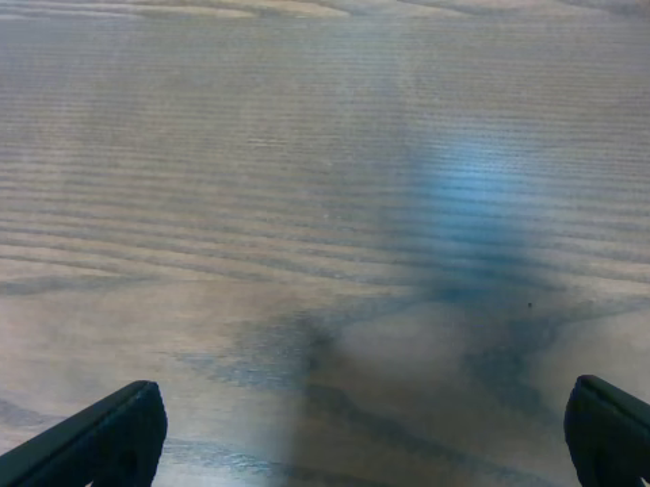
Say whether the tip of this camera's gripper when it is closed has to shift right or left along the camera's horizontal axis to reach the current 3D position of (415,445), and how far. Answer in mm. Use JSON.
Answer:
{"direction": "right", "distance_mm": 29}

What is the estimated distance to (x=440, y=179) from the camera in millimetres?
217

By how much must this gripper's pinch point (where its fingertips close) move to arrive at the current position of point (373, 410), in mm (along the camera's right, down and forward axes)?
(13, 33, 80)

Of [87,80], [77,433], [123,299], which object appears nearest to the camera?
[77,433]

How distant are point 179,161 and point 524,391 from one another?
20.0 centimetres

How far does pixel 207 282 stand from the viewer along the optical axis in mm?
208

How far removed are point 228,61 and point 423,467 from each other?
0.790 feet

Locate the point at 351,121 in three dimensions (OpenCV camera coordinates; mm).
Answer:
(15, -67, 239)

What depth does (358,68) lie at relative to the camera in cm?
25.5

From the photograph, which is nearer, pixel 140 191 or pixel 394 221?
pixel 394 221

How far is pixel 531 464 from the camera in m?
0.160

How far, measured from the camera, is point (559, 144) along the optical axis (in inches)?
8.59

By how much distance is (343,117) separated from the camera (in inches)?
9.48

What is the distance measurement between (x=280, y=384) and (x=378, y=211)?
0.299 feet

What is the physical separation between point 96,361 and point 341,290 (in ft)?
0.365

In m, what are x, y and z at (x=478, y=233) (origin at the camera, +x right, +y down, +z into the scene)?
(0.072, -0.005, 0.202)

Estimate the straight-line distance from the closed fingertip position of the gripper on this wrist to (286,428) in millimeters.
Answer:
93

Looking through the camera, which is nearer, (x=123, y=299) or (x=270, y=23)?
(x=123, y=299)

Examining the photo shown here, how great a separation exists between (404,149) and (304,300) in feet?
0.311

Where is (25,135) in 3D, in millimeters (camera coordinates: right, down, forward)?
(-169, -61, 260)

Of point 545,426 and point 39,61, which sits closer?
point 545,426

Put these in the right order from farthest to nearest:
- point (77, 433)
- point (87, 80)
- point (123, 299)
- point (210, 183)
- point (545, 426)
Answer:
point (87, 80) → point (210, 183) → point (123, 299) → point (545, 426) → point (77, 433)

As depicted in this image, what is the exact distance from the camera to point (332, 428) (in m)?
0.174

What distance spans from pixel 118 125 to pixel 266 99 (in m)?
0.084

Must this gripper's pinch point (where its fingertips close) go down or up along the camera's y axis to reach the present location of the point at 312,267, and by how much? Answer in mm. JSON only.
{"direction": "up", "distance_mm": 23}

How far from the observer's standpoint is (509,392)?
17.1 cm

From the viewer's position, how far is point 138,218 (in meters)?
0.227
